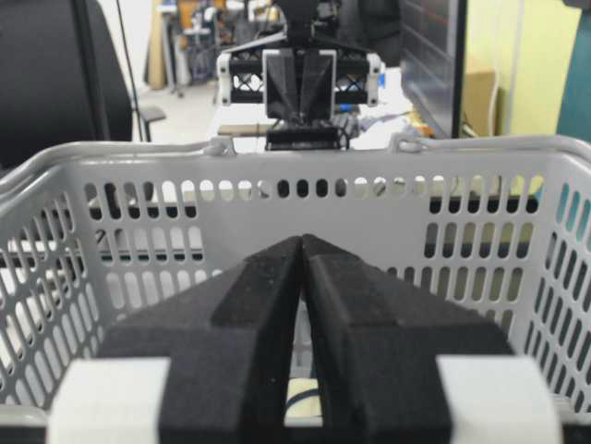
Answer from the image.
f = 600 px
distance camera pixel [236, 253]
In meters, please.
0.453
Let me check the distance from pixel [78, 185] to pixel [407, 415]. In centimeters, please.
39.1
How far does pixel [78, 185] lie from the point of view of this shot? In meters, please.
0.423
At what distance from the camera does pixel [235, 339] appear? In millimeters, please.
84
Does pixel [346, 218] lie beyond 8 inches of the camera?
Yes.
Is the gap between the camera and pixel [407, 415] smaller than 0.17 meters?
Yes.
